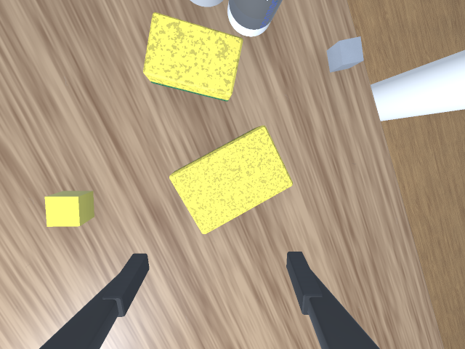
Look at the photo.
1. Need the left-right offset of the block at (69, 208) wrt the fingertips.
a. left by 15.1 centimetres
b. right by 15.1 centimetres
a
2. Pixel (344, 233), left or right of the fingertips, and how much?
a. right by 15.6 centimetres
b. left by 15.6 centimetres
a
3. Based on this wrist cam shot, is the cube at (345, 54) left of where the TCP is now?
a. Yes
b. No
b
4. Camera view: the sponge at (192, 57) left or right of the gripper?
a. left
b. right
a
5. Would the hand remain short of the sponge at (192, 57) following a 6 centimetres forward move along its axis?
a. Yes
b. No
a
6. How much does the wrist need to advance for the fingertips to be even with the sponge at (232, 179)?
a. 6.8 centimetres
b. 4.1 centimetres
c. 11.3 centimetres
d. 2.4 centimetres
c
